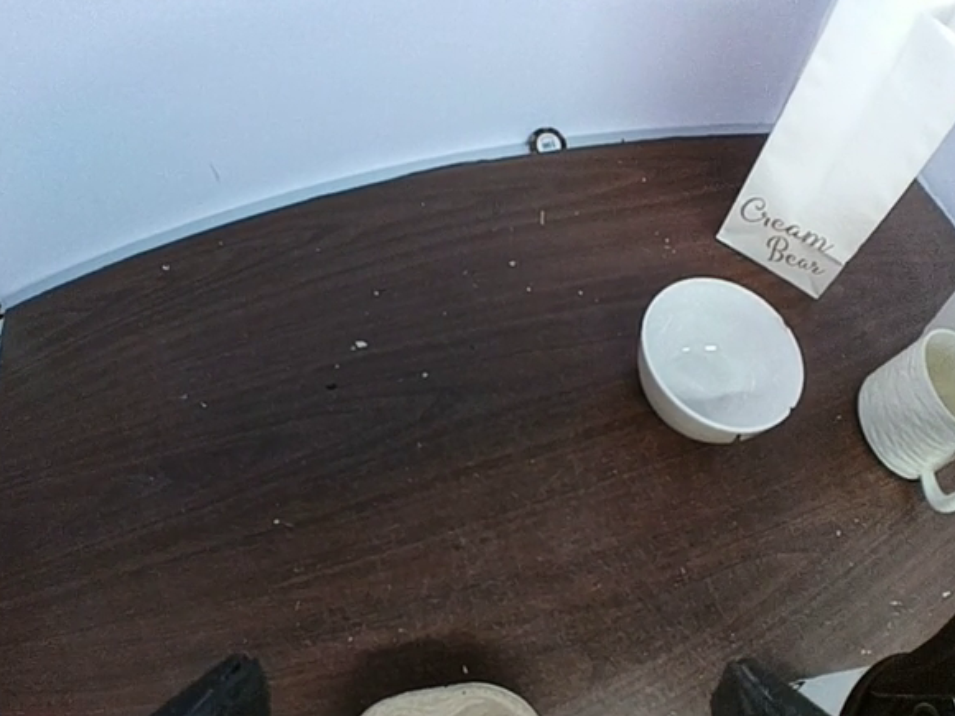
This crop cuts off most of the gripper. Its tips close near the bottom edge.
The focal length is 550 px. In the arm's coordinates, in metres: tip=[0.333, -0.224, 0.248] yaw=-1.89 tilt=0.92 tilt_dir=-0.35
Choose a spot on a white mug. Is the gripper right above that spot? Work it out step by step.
White mug: pixel (927, 402)
Spot straight below the gripper: (476, 687)
Offset right in the image ≈ 0.317 m
Offset up in the image ≈ 0.155 m
Image right, in the arm's axes = (cos(yaw), sin(yaw)) = (cos(-1.89), sin(-1.89)) = (-0.314, -0.949)
Image up, in the arm's axes = (-sin(yaw), cos(yaw)) = (0.949, -0.314)
Move = offset right · image right + offset up · image up = 0.317 · (-0.314, -0.949) + 0.155 · (0.949, -0.314) = (0.048, -0.350) m
Target = tip + move = (0.333, -0.224) + (0.048, -0.350) = (0.381, -0.574) m
Length of the move = √(0.048² + (-0.350)²) = 0.353 m
Lined up (within 0.02 m)? 0.353 ≥ 0.02, so no
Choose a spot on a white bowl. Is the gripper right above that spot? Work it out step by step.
White bowl: pixel (720, 359)
Spot straight below the gripper: (476, 687)
Offset right in the image ≈ 0.176 m
Offset up in the image ≈ 0.218 m
Image right, in the arm's axes = (cos(yaw), sin(yaw)) = (cos(-1.89), sin(-1.89)) = (-0.314, -0.949)
Image up, in the arm's axes = (-sin(yaw), cos(yaw)) = (0.949, -0.314)
Move = offset right · image right + offset up · image up = 0.176 · (-0.314, -0.949) + 0.218 · (0.949, -0.314) = (0.152, -0.235) m
Target = tip + move = (0.333, -0.224) + (0.152, -0.235) = (0.485, -0.459) m
Length of the move = √(0.152² + (-0.235)²) = 0.280 m
Lined up (within 0.02 m)? 0.280 ≥ 0.02, so no
